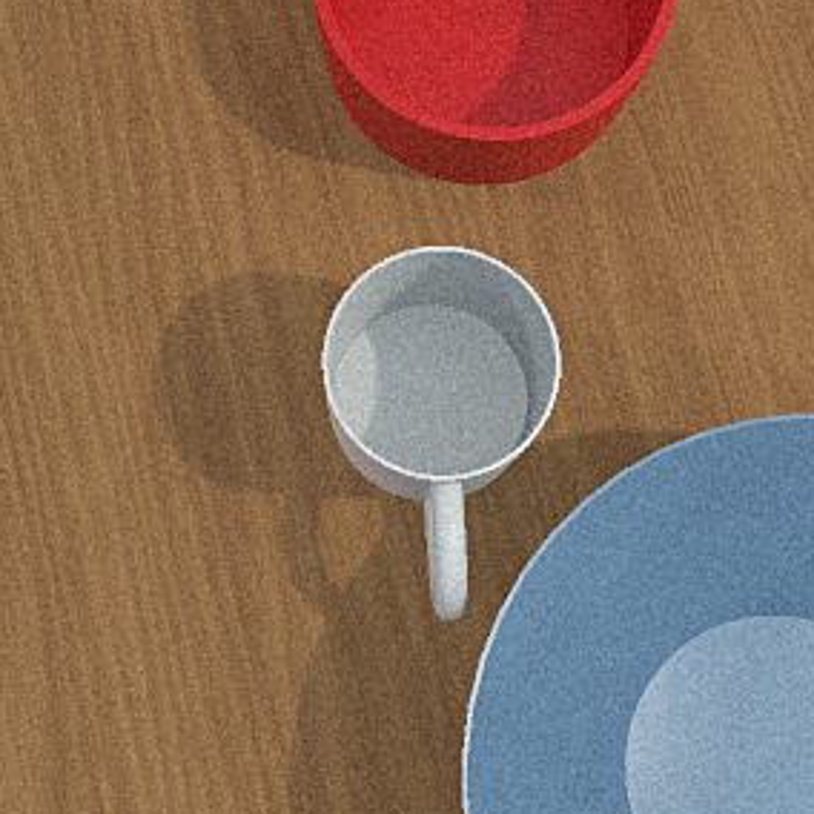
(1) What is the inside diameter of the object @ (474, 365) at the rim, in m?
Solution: 0.071m.
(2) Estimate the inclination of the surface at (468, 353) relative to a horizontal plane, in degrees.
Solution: 0 degrees.
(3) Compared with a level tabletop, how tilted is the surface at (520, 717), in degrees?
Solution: 51 degrees.
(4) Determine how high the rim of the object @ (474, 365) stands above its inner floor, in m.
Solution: 0.076m.
